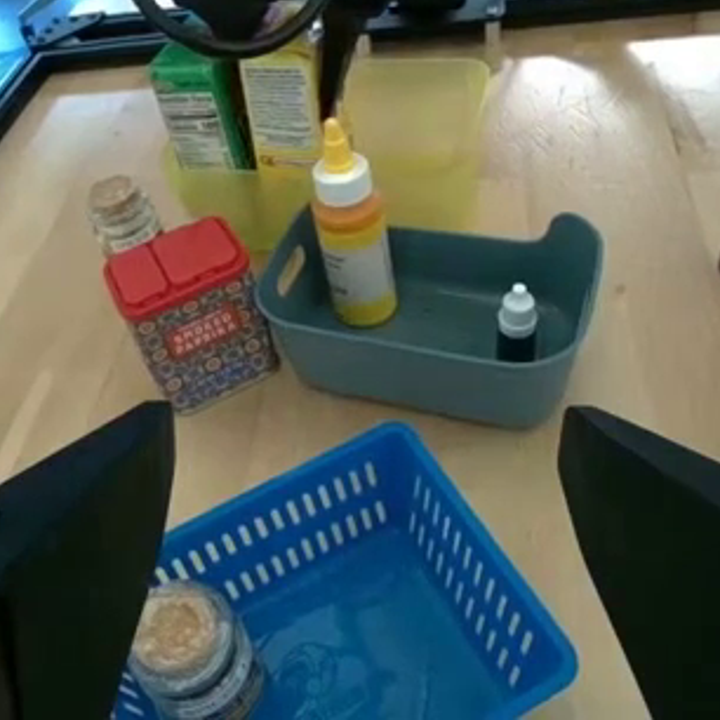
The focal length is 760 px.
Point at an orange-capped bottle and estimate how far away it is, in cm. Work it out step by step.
Pixel: (351, 236)
Endpoints: (315, 229), (384, 215)
Apparent size = √((384 − 315)² + (229 − 215)²) = 70 px
Real size ≈ 3.5 cm
Distance = focal length × real size / apparent size = 760 × 3.5 / 70 = 38.0 cm
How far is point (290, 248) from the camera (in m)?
0.398
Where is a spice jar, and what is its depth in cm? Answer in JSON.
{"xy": [125, 217], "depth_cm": 45.6}
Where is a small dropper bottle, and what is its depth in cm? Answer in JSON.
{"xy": [516, 321], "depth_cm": 35.8}
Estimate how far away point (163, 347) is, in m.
0.367
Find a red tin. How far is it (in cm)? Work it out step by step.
Pixel: (196, 314)
Endpoints: (158, 234), (236, 390)
Apparent size = √((236 − 158)² + (390 − 234)²) = 174 px
Real size ≈ 9.1 cm
Distance = focal length × real size / apparent size = 760 × 9.1 / 174 = 39.7 cm
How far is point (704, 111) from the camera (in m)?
0.503
